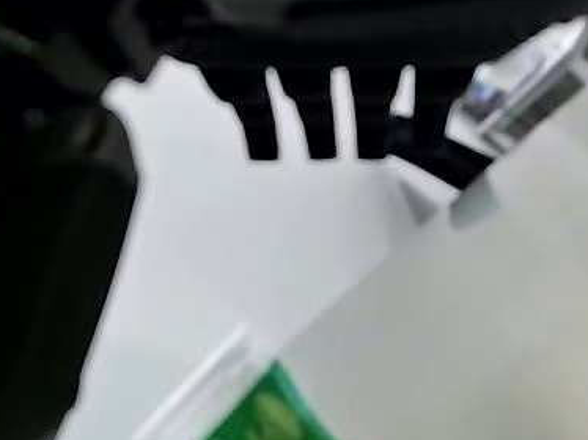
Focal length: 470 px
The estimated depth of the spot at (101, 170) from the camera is 0.064 metres.
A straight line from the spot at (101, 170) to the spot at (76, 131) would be 0.006 metres long.
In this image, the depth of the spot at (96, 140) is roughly 0.064 metres.
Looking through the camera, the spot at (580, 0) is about 0.048 metres away.
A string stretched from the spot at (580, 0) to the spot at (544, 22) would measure 0.005 metres.
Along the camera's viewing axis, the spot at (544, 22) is 0.052 metres out.
